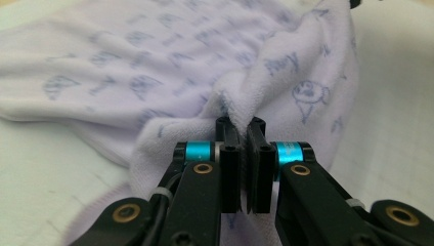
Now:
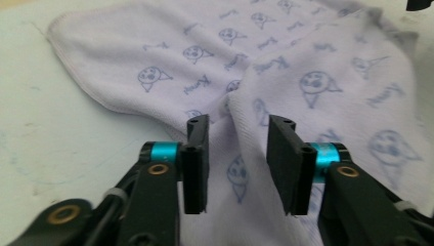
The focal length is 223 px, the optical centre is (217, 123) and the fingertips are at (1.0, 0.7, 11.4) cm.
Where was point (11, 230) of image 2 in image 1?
out of view
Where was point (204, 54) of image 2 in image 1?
[111, 58]
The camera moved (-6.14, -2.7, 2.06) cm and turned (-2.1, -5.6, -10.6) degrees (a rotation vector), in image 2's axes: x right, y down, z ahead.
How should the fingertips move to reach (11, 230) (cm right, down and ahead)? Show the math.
Match in image 1: out of view, so can't triangulate
Estimated depth ~ 13.0 cm
Right of the camera = (x - centre x) * depth / focal length = (11 - 217) * 13.0 / 223 = -12.0 cm
Down from the camera = (y - centre y) * depth / focal length = (230 - 123) * 13.0 / 223 = 6.2 cm
From the fingertips = (right, down, depth) - fingertips = (-12.0, 6.2, 13.0) - (1.0, 0.7, 11.4) = (-13.0, 5.5, 1.6) cm
If I closed now, would that point be between the fingertips? no
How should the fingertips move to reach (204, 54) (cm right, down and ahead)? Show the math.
Match in image 1: (111, 58)
Lens distortion: small
With the camera's turn undone = (111, 58) rotated by (2.1, 5.6, 10.6) degrees = (149, 36)
Disparity in x = 149 - 204 = -55 px
Pixels from centre = 149 - 217 = -68 px
Depth = (focal length * move right - pixels from centre * move ahead) / disparity = (223 * (-6.14) - (-68) * 2.06) / (-55) = (-1369.22 - (-140.08)) / (-55) = -1229.14 / (-55) = 22.3 cm
Right of the camera = (x - centre x) * depth / focal length = (204 - 217) * 22.3 / 223 = -1.3 cm
Down from the camera = (y - centre y) * depth / focal length = (54 - 123) * 22.3 / 223 = -6.9 cm
From the fingertips = (right, down, depth) - fingertips = (-1.3, -6.9, 22.3) - (1.0, 0.7, 11.4) = (-2.3, -7.6, 10.9) cm
If I closed now, would that point be between the fingertips? no
